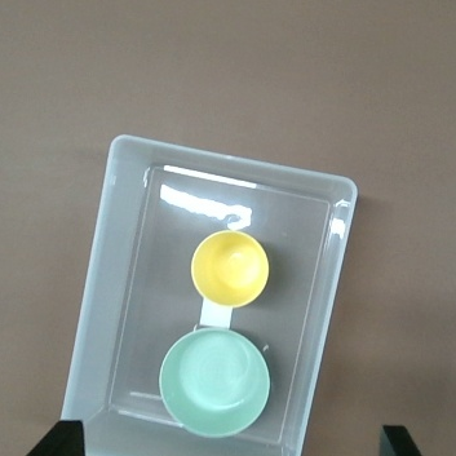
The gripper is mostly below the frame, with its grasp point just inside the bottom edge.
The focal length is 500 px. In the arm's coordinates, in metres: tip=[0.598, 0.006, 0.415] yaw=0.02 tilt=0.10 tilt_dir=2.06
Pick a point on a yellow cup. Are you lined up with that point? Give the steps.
Yellow cup: pixel (229, 268)
Spot straight below the gripper: (273, 316)
Error right in the picture ≈ -0.045 m
Error up in the picture ≈ 0.058 m
Picture right, in the arm's axes = (cos(yaw), sin(yaw)) = (cos(0.02), sin(0.02)) = (1.000, 0.020)
Picture up, in the arm's axes = (-sin(yaw), cos(yaw)) = (-0.020, 1.000)
Move = error right × picture right + error up × picture up = -0.045 × (1.000, 0.020) + 0.058 × (-0.020, 1.000) = (-0.046, 0.057) m
New position = tip + move = (0.598, 0.006) + (-0.046, 0.057) = (0.552, 0.063) m
Distance to move = √((-0.046)² + 0.057²) = 0.073 m
Lined up (within 0.02 m)? 0.073 ≥ 0.02, so no
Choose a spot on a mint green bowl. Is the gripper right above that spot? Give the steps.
Mint green bowl: pixel (216, 384)
Spot straight below the gripper: (273, 316)
Error right in the picture ≈ -0.069 m
Error up in the picture ≈ -0.079 m
Picture right, in the arm's axes = (cos(yaw), sin(yaw)) = (cos(0.02), sin(0.02)) = (1.000, 0.020)
Picture up, in the arm's axes = (-sin(yaw), cos(yaw)) = (-0.020, 1.000)
Move = error right × picture right + error up × picture up = -0.069 × (1.000, 0.020) + (-0.079) × (-0.020, 1.000) = (-0.067, -0.080) m
New position = tip + move = (0.598, 0.006) + (-0.067, -0.080) = (0.531, -0.074) m
Distance to move = √((-0.067)² + (-0.080)²) = 0.104 m
Lined up (within 0.02 m)? 0.104 ≥ 0.02, so no
